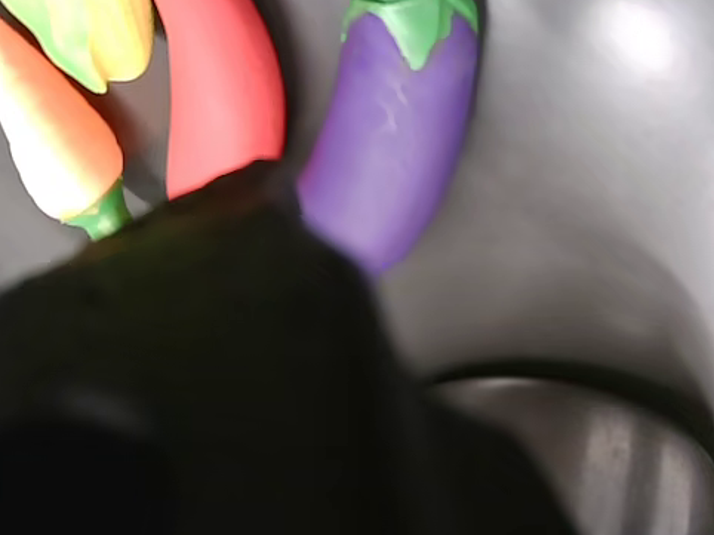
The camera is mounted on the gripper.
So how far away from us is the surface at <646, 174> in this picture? 18.6 cm
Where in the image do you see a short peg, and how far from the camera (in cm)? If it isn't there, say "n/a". n/a
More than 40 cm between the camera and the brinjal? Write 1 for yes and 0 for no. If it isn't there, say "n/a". 0
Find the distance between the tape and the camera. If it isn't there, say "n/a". n/a
